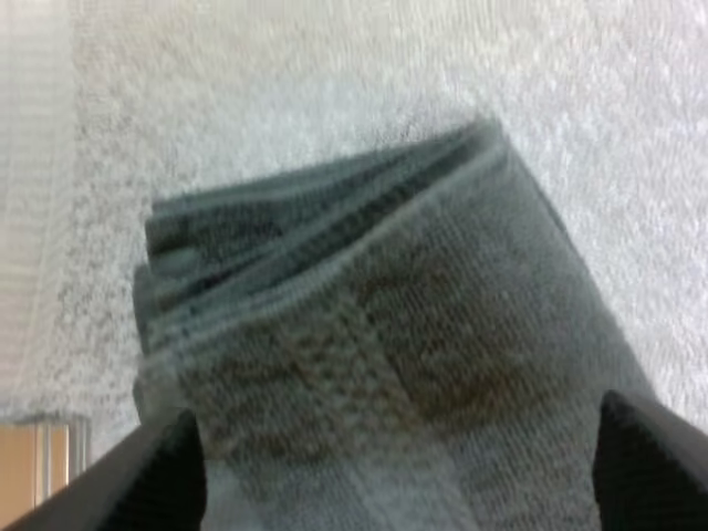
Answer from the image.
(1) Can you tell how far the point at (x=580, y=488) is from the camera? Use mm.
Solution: approximately 187 millimetres
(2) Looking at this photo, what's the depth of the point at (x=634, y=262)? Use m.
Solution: approximately 0.245 metres
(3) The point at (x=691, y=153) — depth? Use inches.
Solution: approximately 9.7 inches
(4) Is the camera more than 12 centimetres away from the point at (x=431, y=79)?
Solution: yes
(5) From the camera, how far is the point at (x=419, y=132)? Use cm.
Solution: approximately 24.7 centimetres
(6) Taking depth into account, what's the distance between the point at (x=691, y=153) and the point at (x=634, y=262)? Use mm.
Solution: approximately 45 millimetres
